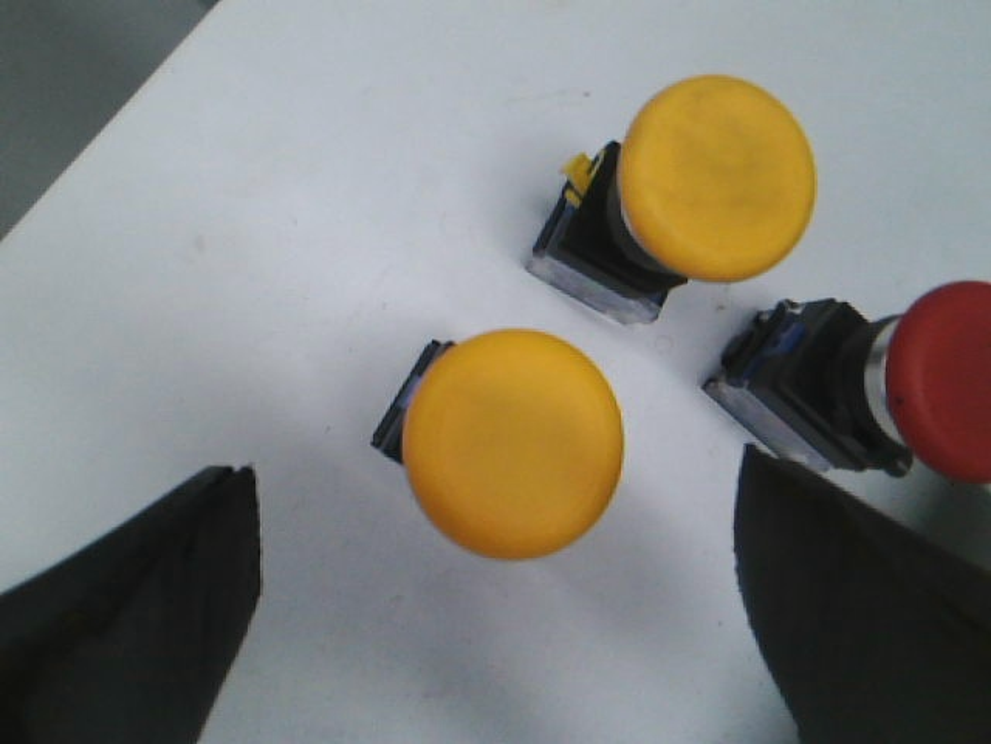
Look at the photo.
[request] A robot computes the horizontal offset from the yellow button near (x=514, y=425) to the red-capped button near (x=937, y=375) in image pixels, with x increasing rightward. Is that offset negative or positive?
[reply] Positive.
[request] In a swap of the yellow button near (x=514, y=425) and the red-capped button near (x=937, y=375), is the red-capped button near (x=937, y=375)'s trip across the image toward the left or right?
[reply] Left.
